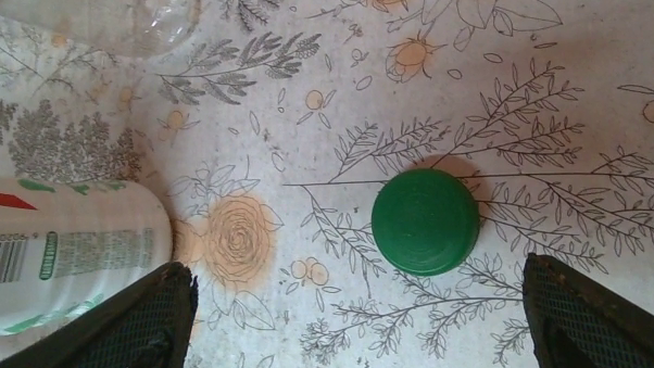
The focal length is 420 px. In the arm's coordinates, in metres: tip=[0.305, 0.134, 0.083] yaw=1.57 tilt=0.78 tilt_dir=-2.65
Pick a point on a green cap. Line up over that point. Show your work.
Green cap: at (426, 220)
Going straight down, the gripper lands at: (430, 259)
Offset right in the picture ≈ -0.001 m
Offset up in the picture ≈ 0.014 m
Picture right, in the arm's axes = (cos(yaw), sin(yaw)) = (cos(1.57), sin(1.57)) = (0.001, 1.000)
Picture up, in the arm's axes = (-sin(yaw), cos(yaw)) = (-1.000, 0.001)
Move = offset right × picture right + offset up × picture up = -0.001 × (0.001, 1.000) + 0.014 × (-1.000, 0.001) = (-0.014, -0.001) m
New position = tip + move = (0.305, 0.134) + (-0.014, -0.001) = (0.291, 0.133) m
Length of the move = √((-0.014)² + (-0.001)²) = 0.014 m
Lined up before the move (within 0.02 m)? 0.014 < 0.02, so yes
